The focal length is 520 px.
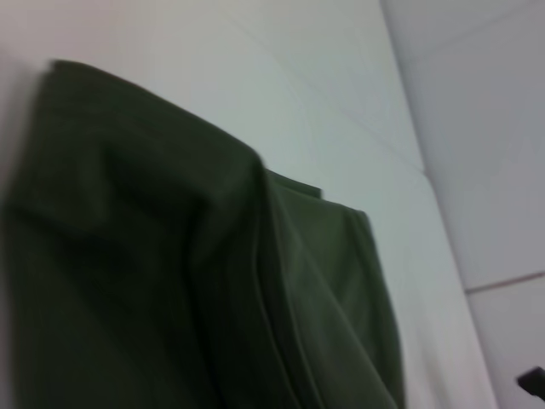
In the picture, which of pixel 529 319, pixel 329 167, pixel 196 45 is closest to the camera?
pixel 196 45

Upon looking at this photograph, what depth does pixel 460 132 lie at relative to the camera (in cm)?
75.5

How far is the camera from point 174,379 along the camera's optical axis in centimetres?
21.1

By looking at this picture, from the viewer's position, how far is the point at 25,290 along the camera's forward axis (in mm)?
172

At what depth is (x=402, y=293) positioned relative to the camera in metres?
0.50

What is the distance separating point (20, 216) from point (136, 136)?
50 mm

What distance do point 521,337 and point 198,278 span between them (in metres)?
0.58

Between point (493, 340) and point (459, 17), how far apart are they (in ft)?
1.55

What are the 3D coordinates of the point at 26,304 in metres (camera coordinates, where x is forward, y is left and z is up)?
(0.170, 0.078, -0.031)

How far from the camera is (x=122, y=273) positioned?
0.20 m

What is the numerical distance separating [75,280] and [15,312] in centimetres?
2.5

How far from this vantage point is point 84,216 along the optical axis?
190 millimetres

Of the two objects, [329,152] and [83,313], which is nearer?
[83,313]

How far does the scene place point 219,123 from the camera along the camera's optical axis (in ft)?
1.03

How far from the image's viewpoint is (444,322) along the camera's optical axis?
58.2 cm

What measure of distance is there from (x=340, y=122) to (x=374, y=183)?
0.08 meters

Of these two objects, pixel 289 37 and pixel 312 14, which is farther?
pixel 312 14

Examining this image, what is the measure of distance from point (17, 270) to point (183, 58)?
175mm

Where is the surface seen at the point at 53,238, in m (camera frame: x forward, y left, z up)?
(0.186, 0.076, -0.011)

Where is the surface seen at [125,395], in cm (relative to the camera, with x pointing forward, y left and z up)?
(18.9, 5.1, -6.8)

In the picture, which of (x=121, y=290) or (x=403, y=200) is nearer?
(x=121, y=290)

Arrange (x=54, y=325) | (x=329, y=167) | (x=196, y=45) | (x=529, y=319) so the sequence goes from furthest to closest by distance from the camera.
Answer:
(x=529, y=319) > (x=329, y=167) > (x=196, y=45) > (x=54, y=325)

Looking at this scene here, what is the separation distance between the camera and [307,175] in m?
0.40
